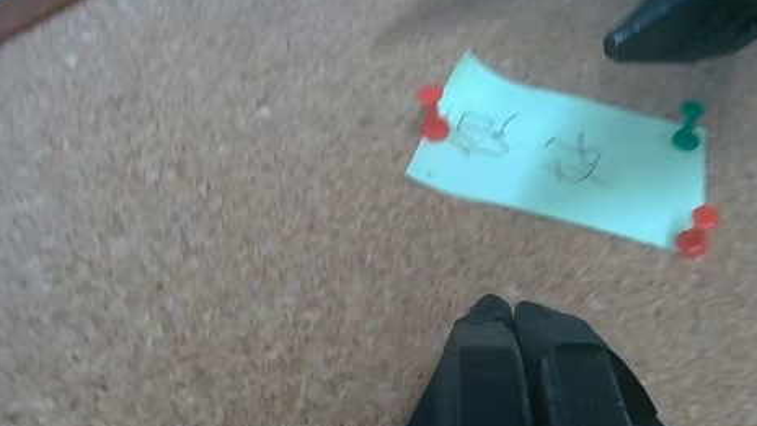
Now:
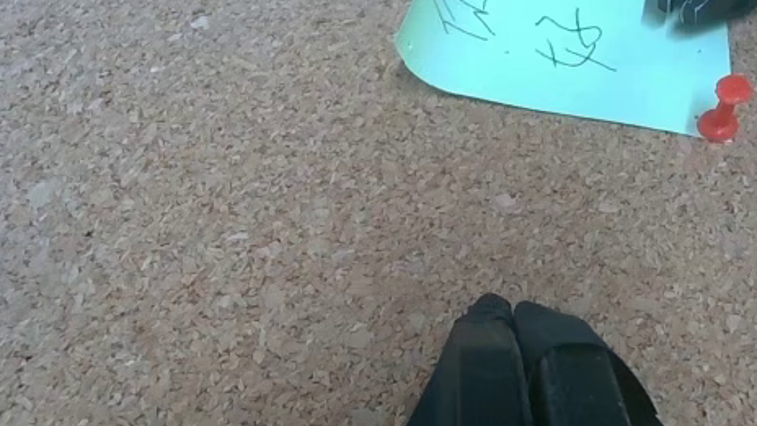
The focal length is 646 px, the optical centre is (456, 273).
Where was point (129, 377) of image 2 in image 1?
[189, 412]
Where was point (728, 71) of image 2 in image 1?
[702, 200]
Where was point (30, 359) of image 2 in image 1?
[105, 389]
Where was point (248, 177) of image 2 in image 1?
[297, 250]
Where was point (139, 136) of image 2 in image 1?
[206, 205]
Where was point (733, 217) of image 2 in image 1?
[699, 323]
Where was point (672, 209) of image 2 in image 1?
[650, 311]
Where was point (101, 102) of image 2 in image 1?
[175, 172]
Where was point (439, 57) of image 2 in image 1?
[464, 163]
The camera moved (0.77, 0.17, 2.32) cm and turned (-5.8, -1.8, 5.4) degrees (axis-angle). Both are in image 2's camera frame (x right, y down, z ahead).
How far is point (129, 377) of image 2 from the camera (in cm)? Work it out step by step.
Match in image 1: (189, 412)
Lens distortion: small
Without the rotation = (189, 412) rotated by (5.8, 1.8, -5.4) degrees = (228, 366)
Parallax in x = 228 - 129 = 99 px
Pixels from centre = 228 - 456 = -228 px
Depth = (focal length × move right - pixels from centre × move ahead) / parallax = (646 × 0.77 - (-228) × 2.32) / 99 = (497.42 - (-528.96)) / 99 = 1026.38 / 99 = 10.4 cm
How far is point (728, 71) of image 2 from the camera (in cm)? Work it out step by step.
Match in image 1: (702, 200)
Lens distortion: small
Without the rotation = (702, 200) rotated by (5.8, 1.8, -5.4) degrees = (719, 107)
Parallax in y = 107 - 71 = 36 px
Pixels from centre = 107 - 273 = -166 px
Depth = (focal length × move down - pixels from centre × move ahead) / parallax = (646 × 0.17 - (-166) × 2.32) / 36 = (109.82 - (-385.12)) / 36 = 494.94 / 36 = 13.7 cm
